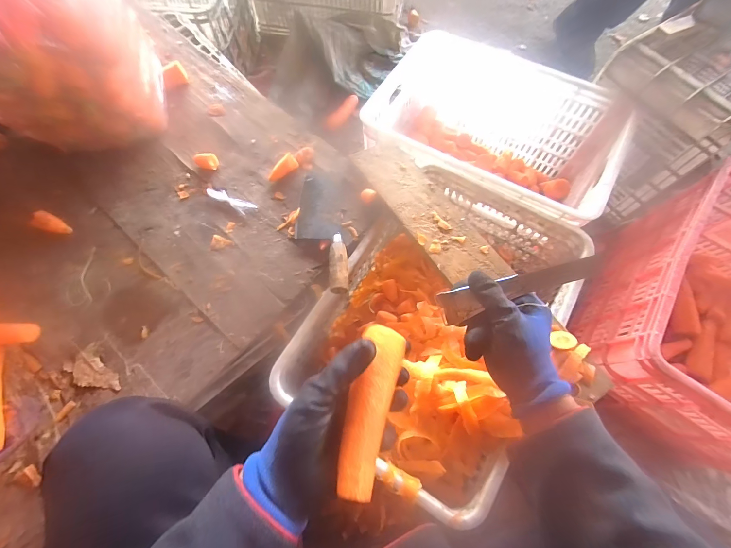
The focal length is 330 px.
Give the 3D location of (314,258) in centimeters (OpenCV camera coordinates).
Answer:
(-8.7, -2.7, 55.9)

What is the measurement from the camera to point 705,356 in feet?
2.461

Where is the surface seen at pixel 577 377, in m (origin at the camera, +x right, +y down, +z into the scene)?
(0.299, 0.146, 0.465)

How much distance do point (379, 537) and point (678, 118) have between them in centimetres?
100.5

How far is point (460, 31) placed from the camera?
1309mm

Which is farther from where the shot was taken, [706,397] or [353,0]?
[353,0]

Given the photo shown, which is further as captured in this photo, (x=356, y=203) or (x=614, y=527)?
(x=356, y=203)

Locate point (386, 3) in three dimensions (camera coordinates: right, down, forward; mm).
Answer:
(65, -854, 1038)

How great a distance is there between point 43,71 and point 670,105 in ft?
3.460

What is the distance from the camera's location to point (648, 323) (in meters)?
0.532

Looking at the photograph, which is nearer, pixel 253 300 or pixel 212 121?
pixel 253 300

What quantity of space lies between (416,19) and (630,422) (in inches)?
55.41

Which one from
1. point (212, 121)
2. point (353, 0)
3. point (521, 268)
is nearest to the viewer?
point (212, 121)

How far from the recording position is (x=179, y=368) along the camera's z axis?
498 millimetres

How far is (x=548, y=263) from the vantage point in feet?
2.222

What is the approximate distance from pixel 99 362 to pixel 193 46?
696 millimetres

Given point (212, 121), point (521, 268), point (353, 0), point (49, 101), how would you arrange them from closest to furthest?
1. point (49, 101)
2. point (212, 121)
3. point (521, 268)
4. point (353, 0)

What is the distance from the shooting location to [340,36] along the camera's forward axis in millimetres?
1041

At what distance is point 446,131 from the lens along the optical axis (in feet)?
3.317

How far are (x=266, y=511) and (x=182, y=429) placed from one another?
0.196 metres

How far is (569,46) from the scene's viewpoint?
1147 millimetres

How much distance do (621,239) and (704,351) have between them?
0.312m

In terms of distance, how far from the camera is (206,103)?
672 mm
